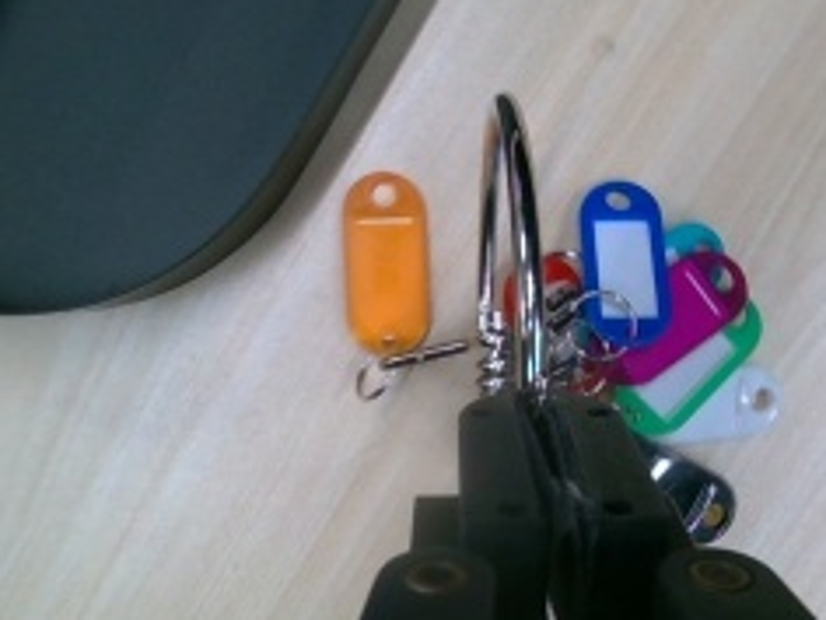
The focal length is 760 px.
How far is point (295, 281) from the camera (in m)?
0.204
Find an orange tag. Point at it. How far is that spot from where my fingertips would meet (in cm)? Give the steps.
Where the fingertips would meet: pixel (527, 457), depth ≈ 11.4 cm
Orange tag: pixel (390, 260), depth ≈ 20.1 cm
Forward = object depth - fingertip depth = 20.1 - 11.4 = 8.7 cm
Right of the fingertips ≈ -2.9 cm
Down from the fingertips ≈ -4.6 cm
Distance = sqrt(forward^2 + right^2 + down^2) = sqrt(8.7^2 + (-2.9)^2 + (-4.6)^2) = 10.3 cm
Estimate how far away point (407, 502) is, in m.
0.214
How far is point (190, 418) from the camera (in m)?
0.207
